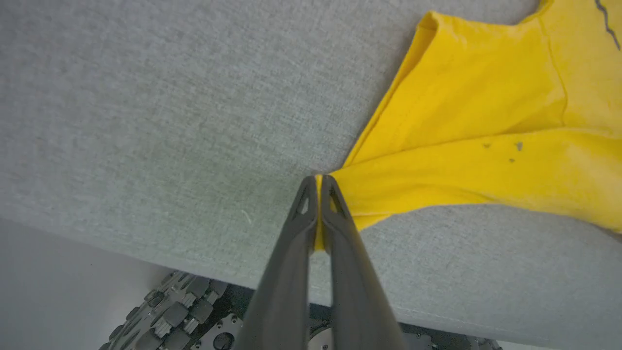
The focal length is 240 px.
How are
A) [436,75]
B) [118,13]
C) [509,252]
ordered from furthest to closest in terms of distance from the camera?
[509,252] > [436,75] > [118,13]

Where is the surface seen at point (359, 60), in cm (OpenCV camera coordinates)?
(2.1, -4.6, 10.3)

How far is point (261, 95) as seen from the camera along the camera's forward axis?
0.10 m

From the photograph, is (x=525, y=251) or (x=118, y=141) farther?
(x=525, y=251)

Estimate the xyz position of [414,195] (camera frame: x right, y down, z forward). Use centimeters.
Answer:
(5.0, 1.4, 11.5)

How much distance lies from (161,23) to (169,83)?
0.02 metres

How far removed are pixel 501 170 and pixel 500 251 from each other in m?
0.06

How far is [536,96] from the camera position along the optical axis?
0.396 feet

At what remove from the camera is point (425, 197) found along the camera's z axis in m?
0.12

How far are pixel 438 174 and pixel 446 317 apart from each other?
10.2 cm

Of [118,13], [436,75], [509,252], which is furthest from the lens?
[509,252]

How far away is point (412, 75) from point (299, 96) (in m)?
0.05

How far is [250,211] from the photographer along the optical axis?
0.10 metres

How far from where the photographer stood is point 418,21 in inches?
4.18

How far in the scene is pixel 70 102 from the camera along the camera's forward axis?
0.08 m

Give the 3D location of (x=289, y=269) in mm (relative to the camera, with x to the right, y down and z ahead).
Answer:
(-6, 28, 64)

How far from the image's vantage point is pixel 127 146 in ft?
0.29

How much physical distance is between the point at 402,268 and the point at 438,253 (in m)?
0.02

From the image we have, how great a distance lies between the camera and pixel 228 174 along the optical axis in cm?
9.9

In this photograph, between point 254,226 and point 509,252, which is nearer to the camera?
point 254,226

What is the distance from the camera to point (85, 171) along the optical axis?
0.09m

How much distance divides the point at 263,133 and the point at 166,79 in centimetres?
4.1

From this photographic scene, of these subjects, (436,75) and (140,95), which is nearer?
(140,95)
